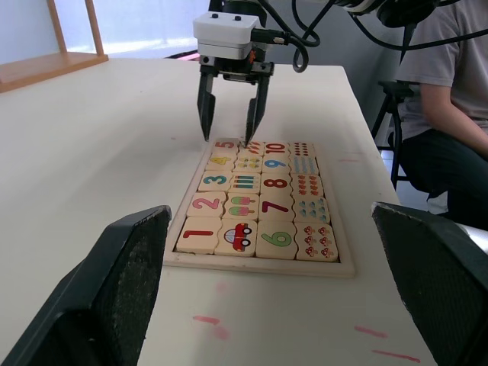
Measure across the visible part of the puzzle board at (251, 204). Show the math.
Real size ~ 13.0 cm
Opposite edges: (182, 200), (338, 210)
Size in pixels = sqrt((338 - 182)**2 + (210 - 200)**2) = 156 px
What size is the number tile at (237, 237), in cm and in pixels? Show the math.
Real size ~ 2.7 cm
Opposite edges: (218, 236), (255, 238)
Size in pixels = sqrt((255 - 218)**2 + (238 - 236)**2) = 37 px
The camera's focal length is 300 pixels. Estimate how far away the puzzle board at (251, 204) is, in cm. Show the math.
Distance from the camera = focal length * real size / size in pixels = 300 * 13.0 / 156 = 25.0 cm
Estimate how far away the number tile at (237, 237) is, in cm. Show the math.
Distance from the camera = focal length * real size / size in pixels = 300 * 2.7 / 37 = 21.9 cm
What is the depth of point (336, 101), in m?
0.498
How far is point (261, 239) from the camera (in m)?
0.214
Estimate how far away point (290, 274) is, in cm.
19.3
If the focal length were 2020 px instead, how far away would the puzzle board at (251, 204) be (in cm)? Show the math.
Distance from the camera = focal length * real size / size in pixels = 2020 * 13.0 / 156 = 168.3 cm
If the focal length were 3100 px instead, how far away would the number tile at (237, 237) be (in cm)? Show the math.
Distance from the camera = focal length * real size / size in pixels = 3100 * 2.7 / 37 = 226.2 cm
